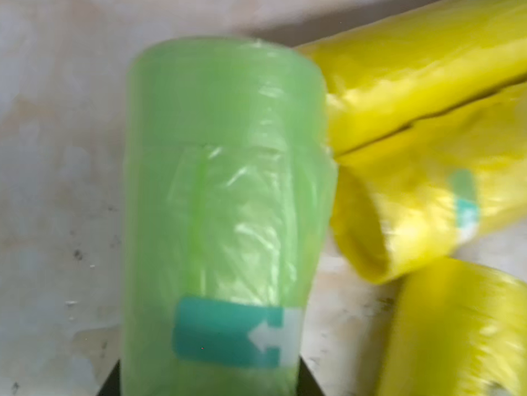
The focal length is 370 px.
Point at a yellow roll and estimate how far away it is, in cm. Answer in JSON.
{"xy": [410, 66], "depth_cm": 15.4}
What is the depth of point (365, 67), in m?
0.149
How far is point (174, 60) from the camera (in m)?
0.067
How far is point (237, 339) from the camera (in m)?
0.064
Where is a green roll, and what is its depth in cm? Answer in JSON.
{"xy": [229, 167], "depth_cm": 6.4}
